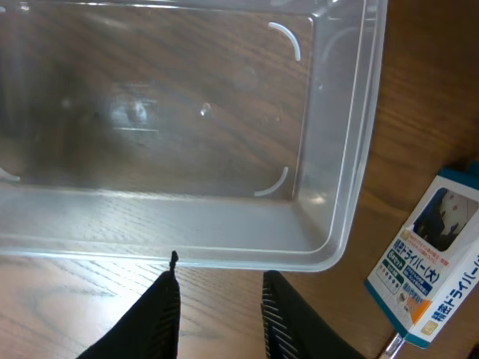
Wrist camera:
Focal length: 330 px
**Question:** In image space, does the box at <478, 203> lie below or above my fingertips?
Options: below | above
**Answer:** above

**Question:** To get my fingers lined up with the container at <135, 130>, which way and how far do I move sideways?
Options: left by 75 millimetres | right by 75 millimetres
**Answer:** left by 75 millimetres

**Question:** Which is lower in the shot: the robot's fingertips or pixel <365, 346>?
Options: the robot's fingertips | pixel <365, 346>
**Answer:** pixel <365, 346>

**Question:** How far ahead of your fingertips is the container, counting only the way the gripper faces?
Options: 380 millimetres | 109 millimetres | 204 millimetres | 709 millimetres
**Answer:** 204 millimetres

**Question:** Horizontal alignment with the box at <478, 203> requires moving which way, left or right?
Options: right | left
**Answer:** right

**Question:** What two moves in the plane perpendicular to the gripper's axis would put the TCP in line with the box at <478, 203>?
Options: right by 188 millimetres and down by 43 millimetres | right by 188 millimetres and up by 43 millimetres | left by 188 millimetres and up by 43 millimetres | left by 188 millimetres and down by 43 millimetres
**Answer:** right by 188 millimetres and down by 43 millimetres

